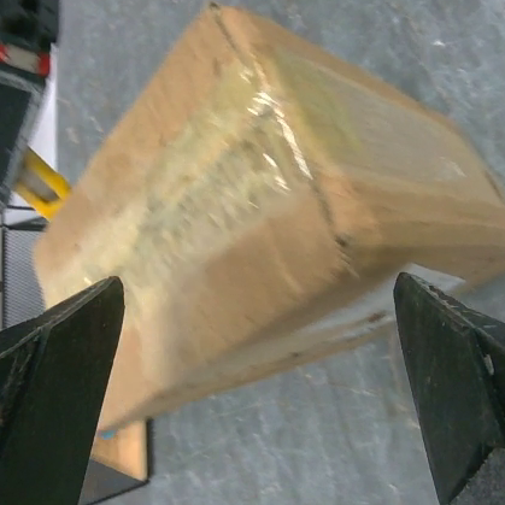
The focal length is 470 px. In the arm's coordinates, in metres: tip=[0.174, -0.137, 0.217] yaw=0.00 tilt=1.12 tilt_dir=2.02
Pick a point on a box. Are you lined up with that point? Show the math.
Box: pixel (259, 200)
Spot straight below the gripper: (259, 288)
Gap right in the image ≈ 0.005 m
Gap up in the image ≈ 0.027 m
Image right, in the arm's axes = (cos(yaw), sin(yaw)) = (cos(0.00), sin(0.00)) = (1.000, 0.000)
Image up, in the arm's axes = (-sin(yaw), cos(yaw)) = (0.000, 1.000)
Move = gap right × image right + gap up × image up = 0.005 × (1.000, 0.000) + 0.027 × (0.000, 1.000) = (0.005, 0.027) m
Target = tip + move = (0.174, -0.137) + (0.005, 0.027) = (0.179, -0.110) m
Distance to move = √(0.005² + 0.027²) = 0.027 m
Lined up (within 0.02 m)? 0.027 ≥ 0.02, so no
